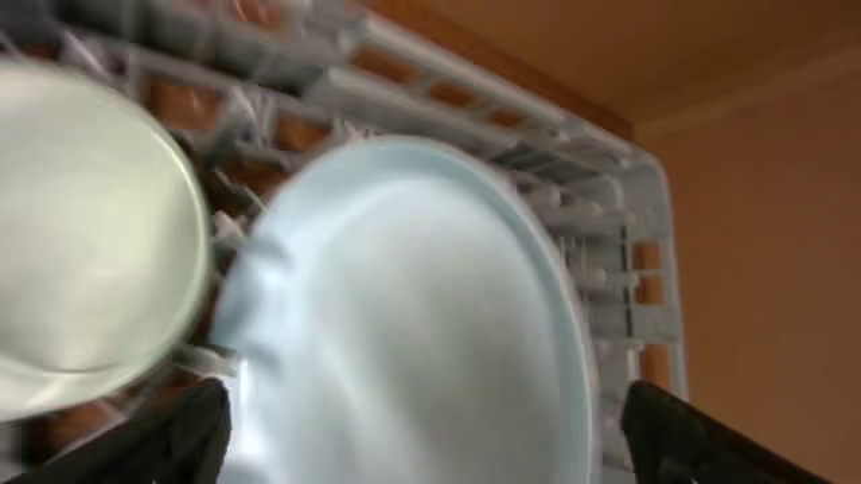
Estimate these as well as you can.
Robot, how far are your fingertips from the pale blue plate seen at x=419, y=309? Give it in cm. 9.1 centimetres.
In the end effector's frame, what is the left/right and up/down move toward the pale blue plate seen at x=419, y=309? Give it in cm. Left by 0.4 centimetres / down by 3.3 centimetres.
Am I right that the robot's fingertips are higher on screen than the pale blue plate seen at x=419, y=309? No.
